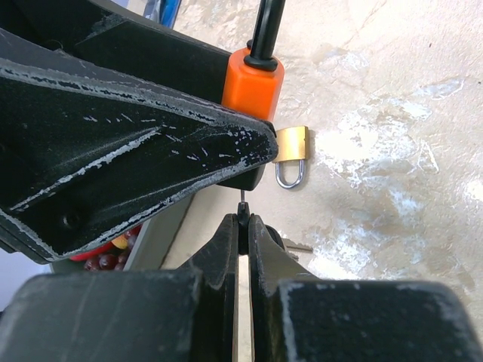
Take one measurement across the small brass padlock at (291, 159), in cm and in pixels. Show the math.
Real size ≈ 5.6 cm
Opposite edges: (291, 127), (291, 188)
Apparent size = 188 - 127 = 61 px
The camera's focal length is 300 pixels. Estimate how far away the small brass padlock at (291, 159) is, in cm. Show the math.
Distance = focal length × real size / apparent size = 300 × 5.6 / 61 = 27.5 cm
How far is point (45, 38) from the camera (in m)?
0.118
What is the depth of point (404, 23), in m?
0.237
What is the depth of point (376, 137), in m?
0.240
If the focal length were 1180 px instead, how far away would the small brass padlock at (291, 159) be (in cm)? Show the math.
Distance = focal length × real size / apparent size = 1180 × 5.6 / 61 = 108.3 cm
